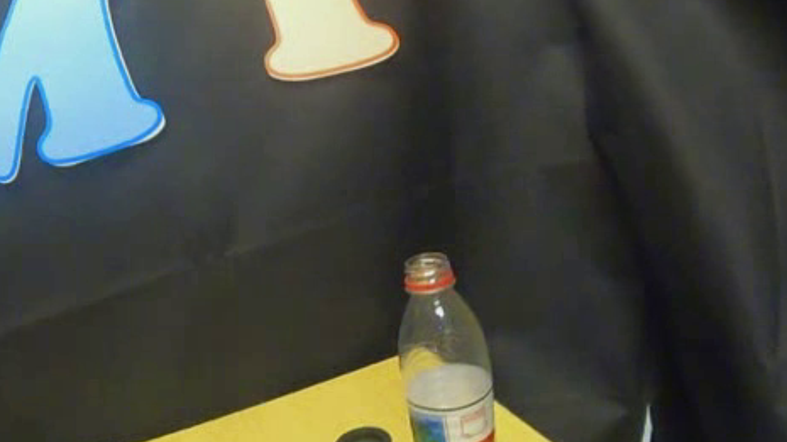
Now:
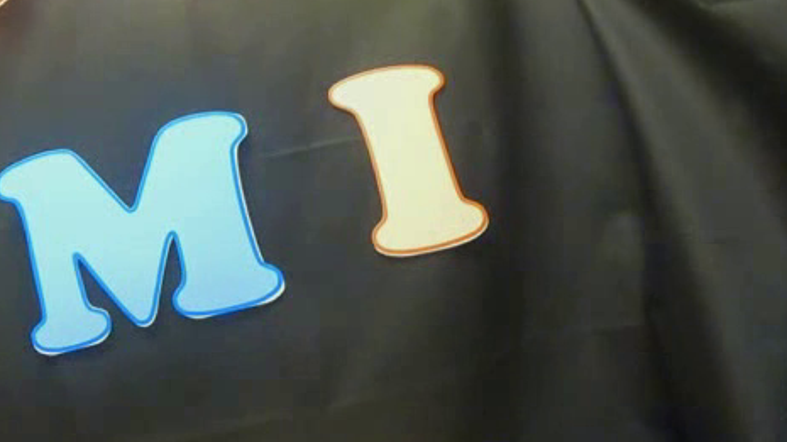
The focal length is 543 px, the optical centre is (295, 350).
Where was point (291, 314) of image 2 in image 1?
[177, 154]
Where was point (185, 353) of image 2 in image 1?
[56, 209]
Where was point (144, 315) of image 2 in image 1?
[6, 170]
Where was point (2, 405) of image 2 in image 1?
out of view
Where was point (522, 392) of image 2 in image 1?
[459, 236]
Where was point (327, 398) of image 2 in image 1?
[224, 251]
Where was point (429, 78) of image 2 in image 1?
out of view
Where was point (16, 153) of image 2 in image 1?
out of view
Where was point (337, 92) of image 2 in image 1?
out of view
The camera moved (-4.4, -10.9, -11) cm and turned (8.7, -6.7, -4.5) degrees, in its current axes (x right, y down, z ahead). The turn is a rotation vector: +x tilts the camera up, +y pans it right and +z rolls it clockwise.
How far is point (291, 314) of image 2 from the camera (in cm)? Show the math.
Match in image 1: (177, 154)
Lens distortion: too large to triangulate
Depth ≈ 69.6 cm
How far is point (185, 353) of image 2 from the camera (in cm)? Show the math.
Match in image 1: (56, 209)
Lens distortion: too large to triangulate
Depth ≈ 68.6 cm
